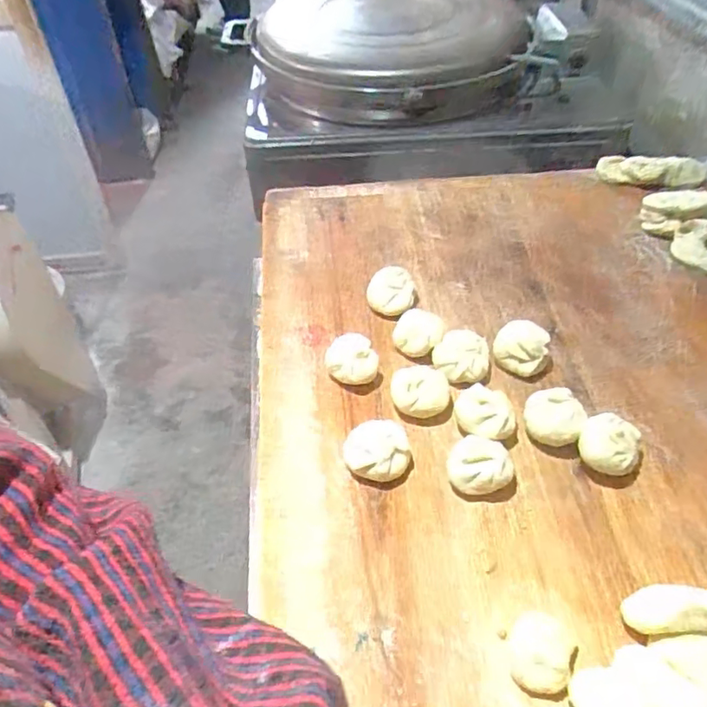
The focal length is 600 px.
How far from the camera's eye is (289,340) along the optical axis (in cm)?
62.2

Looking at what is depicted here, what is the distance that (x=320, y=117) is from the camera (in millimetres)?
1270

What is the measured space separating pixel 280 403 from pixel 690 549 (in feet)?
1.172

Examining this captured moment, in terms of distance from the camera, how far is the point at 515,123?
1.209m

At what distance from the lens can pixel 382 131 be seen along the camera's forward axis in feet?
4.068

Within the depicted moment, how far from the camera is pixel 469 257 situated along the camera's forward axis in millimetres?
700

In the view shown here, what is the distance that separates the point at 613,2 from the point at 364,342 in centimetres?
109.3

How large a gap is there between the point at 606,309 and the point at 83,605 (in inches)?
23.00

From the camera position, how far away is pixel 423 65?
1152 millimetres

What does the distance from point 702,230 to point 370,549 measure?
0.527 m

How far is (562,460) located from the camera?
1.677 feet

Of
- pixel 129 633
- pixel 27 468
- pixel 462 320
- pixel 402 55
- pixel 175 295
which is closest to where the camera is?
pixel 129 633

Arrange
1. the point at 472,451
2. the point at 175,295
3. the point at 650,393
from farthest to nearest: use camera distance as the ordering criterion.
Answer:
the point at 175,295 > the point at 650,393 > the point at 472,451

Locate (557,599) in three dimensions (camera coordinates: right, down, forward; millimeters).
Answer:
(147, 178, 432)

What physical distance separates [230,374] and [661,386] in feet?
4.538

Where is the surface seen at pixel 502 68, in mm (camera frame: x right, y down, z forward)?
(286, -546, 1148)

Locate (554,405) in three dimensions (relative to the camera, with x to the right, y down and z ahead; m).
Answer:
(0.170, 0.044, 0.508)

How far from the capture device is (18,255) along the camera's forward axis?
1249 millimetres

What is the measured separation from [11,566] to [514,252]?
61.7 cm

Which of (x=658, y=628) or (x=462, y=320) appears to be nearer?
(x=658, y=628)

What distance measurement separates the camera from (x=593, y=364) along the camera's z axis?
0.589m

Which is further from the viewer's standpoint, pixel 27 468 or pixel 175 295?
pixel 175 295

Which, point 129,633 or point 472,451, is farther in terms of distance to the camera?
point 472,451
